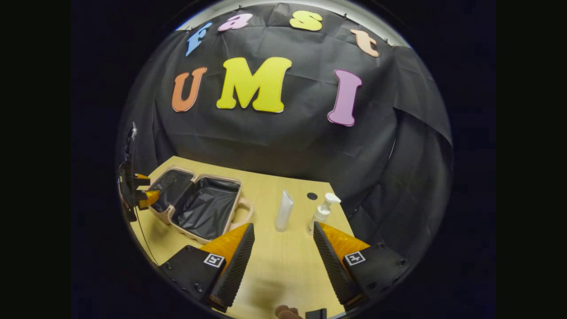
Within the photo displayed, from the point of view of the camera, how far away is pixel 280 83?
0.563 m

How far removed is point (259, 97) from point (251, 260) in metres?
0.741

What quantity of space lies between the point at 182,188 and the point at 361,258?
592mm

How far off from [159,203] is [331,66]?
999mm

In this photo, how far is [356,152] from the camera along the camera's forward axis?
2.471ft

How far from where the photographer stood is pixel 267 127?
68.5 centimetres

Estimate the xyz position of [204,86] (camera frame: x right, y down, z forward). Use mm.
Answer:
(-410, -523, 567)

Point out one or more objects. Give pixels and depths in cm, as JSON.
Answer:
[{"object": "tube", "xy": [284, 210], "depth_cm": 42.0}]

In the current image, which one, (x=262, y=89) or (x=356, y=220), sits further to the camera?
(x=356, y=220)

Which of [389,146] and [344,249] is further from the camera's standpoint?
[389,146]

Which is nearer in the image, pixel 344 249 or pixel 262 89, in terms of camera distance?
pixel 344 249

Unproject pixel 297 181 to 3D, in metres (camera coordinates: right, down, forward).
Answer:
(0.091, 0.054, 0.820)

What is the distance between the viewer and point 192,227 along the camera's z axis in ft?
1.218

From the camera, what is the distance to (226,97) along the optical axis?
1.943 feet

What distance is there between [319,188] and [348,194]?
0.295m

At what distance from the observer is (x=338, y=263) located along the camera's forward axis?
0.071 m

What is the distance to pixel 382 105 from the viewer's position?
1.941 feet

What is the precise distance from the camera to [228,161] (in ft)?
2.578
